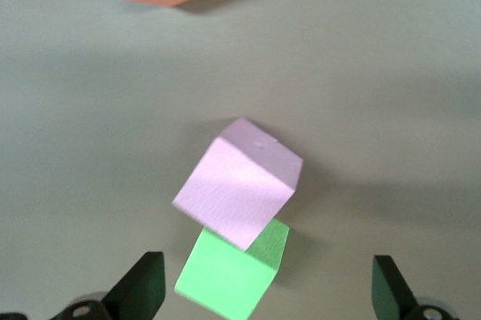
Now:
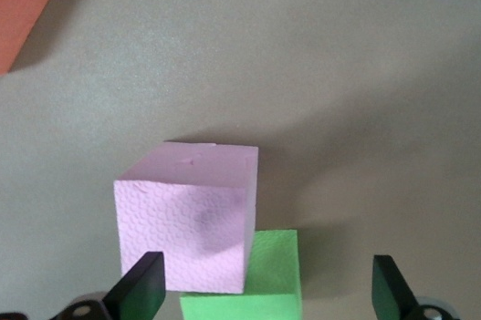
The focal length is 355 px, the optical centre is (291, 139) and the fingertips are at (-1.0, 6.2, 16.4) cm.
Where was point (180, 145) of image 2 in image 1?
[254, 127]
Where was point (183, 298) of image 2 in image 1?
[204, 232]
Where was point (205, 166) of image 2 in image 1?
[269, 156]
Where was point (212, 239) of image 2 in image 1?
[250, 207]
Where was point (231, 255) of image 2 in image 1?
[255, 225]
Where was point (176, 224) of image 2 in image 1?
[234, 184]
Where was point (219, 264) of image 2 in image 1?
[243, 226]
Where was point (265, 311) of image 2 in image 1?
[249, 270]
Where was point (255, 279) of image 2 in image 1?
[254, 246]
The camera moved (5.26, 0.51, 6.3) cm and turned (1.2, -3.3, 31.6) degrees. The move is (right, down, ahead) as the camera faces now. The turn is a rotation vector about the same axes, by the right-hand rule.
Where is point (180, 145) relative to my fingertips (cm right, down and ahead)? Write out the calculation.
In image 1: (254, 127)
Lens distortion: small
Corrected for the turn = (254, 127) rotated by (-1.2, 3.3, -31.6) degrees = (275, 150)
Disparity in x = 275 - 180 = 95 px
Pixels from centre = 275 - 291 = -16 px
Depth = (focal length * move right - pixels from centre * move ahead) / disparity = (355 * 5.26 - (-16) * 6.3) / 95 = (1867.3 - (-100.8)) / 95 = 1968.1 / 95 = 20.7 cm
Right of the camera = (x - centre x) * depth / focal length = (180 - 291) * 20.7 / 355 = -6.5 cm
Down from the camera = (y - centre y) * depth / focal length = (145 - 139) * 20.7 / 355 = 0.3 cm
Offset = (right, down, depth) - fingertips = (-6.5, 0.3, 20.7) - (-1.0, 6.2, 16.4) = (-5.5, -5.9, 4.3) cm
Would closing now pinch that exact spot? no
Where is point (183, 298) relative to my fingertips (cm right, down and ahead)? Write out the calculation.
In image 1: (204, 232)
Lens distortion: small
Corrected for the turn = (204, 232) rotated by (-1.2, 3.3, -31.6) degrees = (287, 265)
Disparity in x = 287 - 183 = 104 px
Pixels from centre = 287 - 291 = -4 px
Depth = (focal length * move right - pixels from centre * move ahead) / disparity = (355 * 5.26 - (-4) * 6.3) / 104 = (1867.3 - (-25.2)) / 104 = 1892.5 / 104 = 18.2 cm
Right of the camera = (x - centre x) * depth / focal length = (183 - 291) * 18.2 / 355 = -5.5 cm
Down from the camera = (y - centre y) * depth / focal length = (298 - 139) * 18.2 / 355 = 8.2 cm
Offset = (right, down, depth) - fingertips = (-5.5, 8.2, 18.2) - (-1.0, 6.2, 16.4) = (-4.5, 2.0, 1.8) cm
Would closing now pinch that exact spot? no
